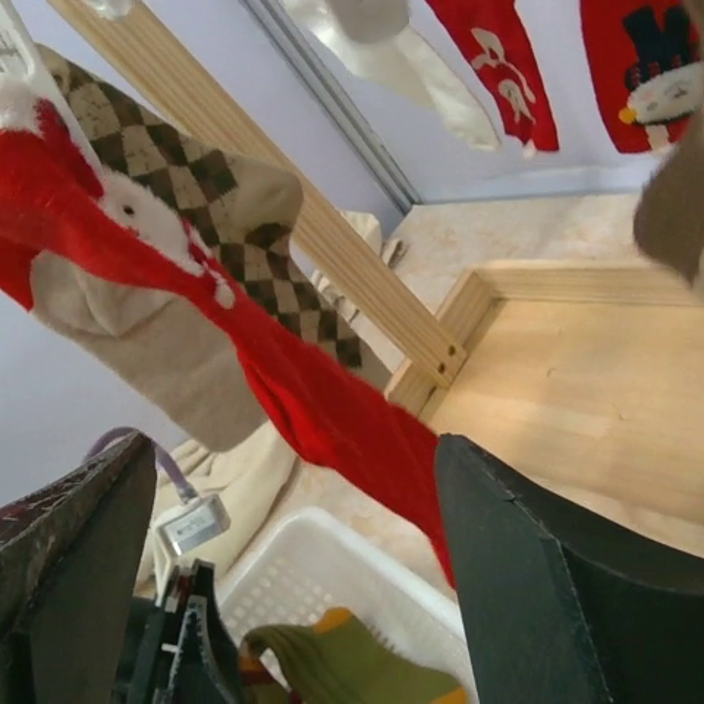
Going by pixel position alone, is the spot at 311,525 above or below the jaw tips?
below
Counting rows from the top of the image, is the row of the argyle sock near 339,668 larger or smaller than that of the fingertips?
larger
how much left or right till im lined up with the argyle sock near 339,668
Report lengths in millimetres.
right: 22 mm
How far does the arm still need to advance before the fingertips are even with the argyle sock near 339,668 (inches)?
1.8 in
